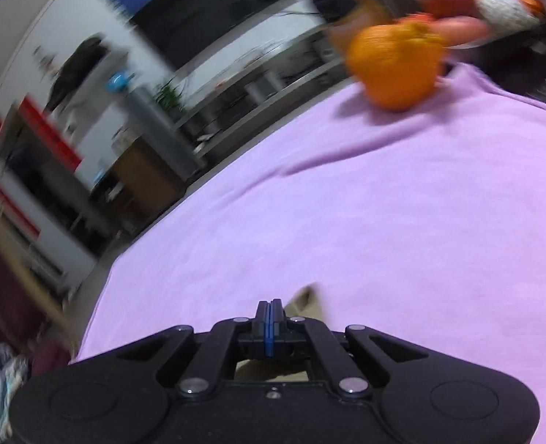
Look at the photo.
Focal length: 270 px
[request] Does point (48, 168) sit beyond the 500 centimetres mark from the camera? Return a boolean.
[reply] false
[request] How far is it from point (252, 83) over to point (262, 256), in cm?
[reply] That's roughly 199.9 centimetres.
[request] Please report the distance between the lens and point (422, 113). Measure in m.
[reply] I'd estimate 0.203 metres.
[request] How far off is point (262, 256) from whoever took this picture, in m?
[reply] Somewhere near 0.199 metres.
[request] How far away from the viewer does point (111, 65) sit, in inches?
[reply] 67.8 inches, roughly.
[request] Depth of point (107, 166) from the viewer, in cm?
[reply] Approximately 225.8 centimetres.
